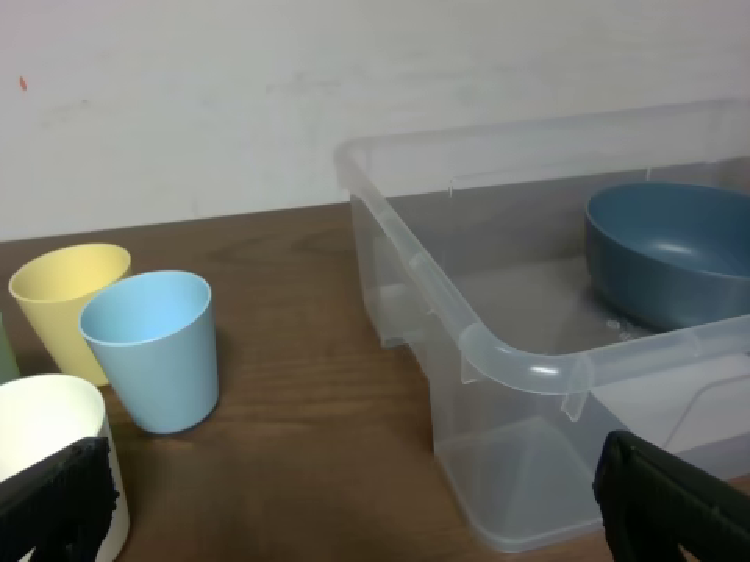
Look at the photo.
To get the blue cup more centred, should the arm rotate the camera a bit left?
yes
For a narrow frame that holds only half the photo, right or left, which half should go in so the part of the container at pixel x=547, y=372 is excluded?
left
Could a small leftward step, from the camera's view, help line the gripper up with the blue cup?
yes
